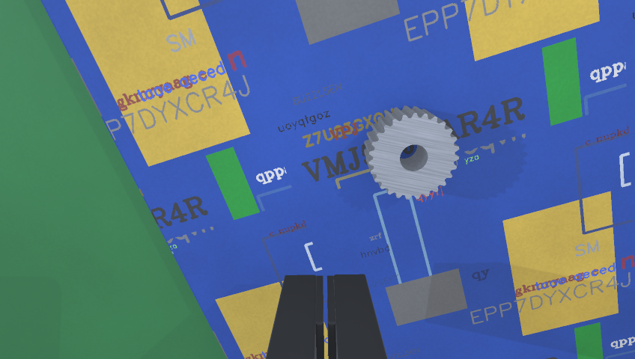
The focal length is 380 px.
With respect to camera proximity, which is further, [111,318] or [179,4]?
[111,318]

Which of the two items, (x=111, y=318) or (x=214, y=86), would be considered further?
(x=111, y=318)

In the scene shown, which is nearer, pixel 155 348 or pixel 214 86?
pixel 214 86

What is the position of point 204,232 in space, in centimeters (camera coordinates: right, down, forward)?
(-3.5, 1.6, 11.6)

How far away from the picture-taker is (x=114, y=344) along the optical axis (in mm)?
144

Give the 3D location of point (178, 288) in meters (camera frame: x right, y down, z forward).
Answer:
(-0.049, 0.039, 0.135)

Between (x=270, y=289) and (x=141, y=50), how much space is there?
8.0 cm

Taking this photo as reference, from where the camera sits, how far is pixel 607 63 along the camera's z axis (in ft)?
0.324

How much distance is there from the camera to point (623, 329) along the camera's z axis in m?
0.128

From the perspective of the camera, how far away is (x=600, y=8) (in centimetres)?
9.4

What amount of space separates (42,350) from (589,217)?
0.197m

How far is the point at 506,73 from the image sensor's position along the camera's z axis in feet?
0.328

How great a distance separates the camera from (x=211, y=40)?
97 millimetres

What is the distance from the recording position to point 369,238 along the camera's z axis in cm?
11.7

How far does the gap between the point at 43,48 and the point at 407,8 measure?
10.1 centimetres

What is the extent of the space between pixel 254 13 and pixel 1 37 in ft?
0.242

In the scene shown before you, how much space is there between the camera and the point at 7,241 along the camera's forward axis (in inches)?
5.07
